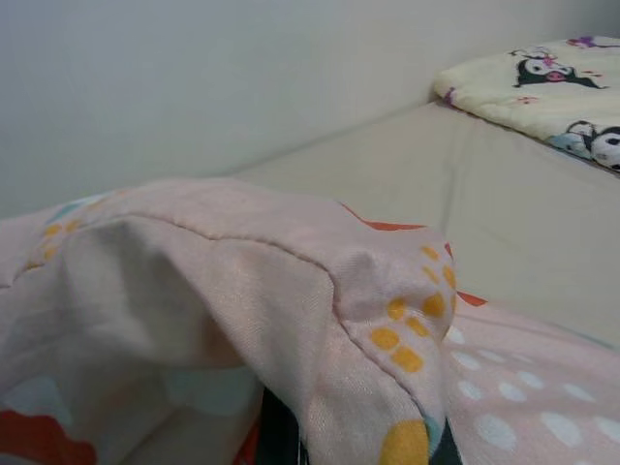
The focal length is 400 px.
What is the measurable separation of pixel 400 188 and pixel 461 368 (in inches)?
27.49

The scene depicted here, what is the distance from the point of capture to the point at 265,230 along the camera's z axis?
0.251 ft

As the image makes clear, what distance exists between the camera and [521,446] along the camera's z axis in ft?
0.300

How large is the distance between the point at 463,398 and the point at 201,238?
0.264ft

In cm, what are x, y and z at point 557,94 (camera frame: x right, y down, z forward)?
(62.3, -35.0, 99.7)

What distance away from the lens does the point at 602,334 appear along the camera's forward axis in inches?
20.36

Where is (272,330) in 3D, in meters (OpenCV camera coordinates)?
(-0.006, 0.016, 0.064)

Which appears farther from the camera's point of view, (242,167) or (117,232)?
(242,167)

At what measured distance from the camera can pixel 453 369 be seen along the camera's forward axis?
11.6cm

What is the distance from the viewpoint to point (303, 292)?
0.066m

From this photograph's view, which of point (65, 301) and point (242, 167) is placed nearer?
point (65, 301)

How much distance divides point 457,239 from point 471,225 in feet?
0.170

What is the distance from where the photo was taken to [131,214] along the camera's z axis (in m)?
0.087

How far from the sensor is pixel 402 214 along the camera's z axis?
0.723m

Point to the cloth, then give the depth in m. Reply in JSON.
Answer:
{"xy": [291, 320], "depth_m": 0.064}

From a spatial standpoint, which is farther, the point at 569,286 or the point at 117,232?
the point at 569,286

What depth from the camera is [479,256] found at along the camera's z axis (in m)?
0.633

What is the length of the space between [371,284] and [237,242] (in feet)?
0.084
